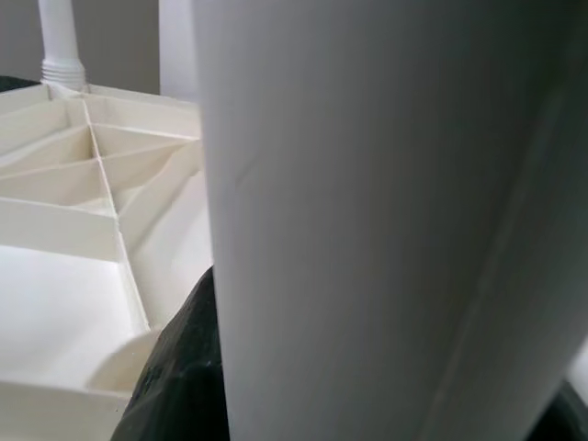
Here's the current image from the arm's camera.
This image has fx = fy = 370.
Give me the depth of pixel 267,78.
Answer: 4.5 centimetres
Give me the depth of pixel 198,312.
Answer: 6.9 centimetres
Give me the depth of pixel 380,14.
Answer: 3.9 centimetres
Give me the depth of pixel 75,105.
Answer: 39.6 centimetres
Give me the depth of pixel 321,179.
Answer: 4.7 centimetres
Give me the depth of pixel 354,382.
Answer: 5.7 centimetres
